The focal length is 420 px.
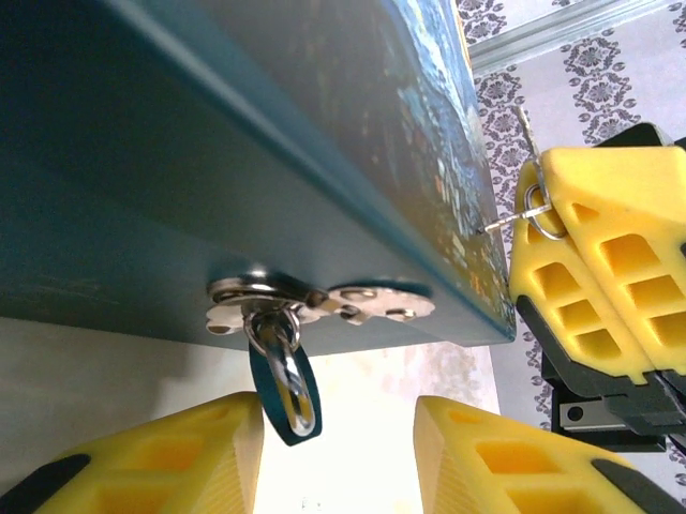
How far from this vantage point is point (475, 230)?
0.088m

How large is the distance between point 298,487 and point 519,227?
10.7 centimetres

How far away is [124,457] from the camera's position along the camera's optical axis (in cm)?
6.4

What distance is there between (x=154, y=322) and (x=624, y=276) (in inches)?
4.33

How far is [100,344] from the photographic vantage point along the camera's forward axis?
89 mm

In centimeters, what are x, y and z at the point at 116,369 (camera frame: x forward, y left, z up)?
(9.1, 4.8, -2.4)

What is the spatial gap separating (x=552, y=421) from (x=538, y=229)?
0.091 metres

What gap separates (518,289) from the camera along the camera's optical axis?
0.123 m

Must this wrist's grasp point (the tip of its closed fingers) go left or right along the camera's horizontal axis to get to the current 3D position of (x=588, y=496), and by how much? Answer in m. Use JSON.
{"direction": "right", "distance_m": 0.033}

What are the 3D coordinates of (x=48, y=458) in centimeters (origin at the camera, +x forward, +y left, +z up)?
(7.6, 5.2, -3.6)

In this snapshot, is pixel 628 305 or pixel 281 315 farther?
pixel 628 305

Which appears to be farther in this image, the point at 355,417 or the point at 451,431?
the point at 355,417

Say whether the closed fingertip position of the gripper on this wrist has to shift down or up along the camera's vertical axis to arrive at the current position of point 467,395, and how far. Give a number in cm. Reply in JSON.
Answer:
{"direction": "down", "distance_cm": 8.6}

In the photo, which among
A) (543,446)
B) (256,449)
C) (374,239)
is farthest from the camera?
(256,449)

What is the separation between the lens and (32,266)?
2.16 inches

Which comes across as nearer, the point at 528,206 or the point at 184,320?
the point at 184,320

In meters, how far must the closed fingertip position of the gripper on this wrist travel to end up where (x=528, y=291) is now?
0.066

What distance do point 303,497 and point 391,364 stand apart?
103 millimetres

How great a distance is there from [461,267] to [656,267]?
6.2 centimetres

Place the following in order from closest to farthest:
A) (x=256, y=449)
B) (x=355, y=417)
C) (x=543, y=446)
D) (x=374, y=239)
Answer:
(x=374, y=239) → (x=543, y=446) → (x=256, y=449) → (x=355, y=417)

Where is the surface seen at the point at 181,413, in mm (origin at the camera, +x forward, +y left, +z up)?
(79, 29, -29)

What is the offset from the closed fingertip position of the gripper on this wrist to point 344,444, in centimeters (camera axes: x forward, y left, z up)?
(7.5, -0.3, -4.0)

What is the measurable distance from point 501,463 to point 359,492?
4.61 inches

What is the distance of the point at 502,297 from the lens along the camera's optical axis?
0.108m

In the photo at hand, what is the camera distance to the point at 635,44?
1.932 ft

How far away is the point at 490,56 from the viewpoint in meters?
0.668

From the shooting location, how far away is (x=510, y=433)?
72mm
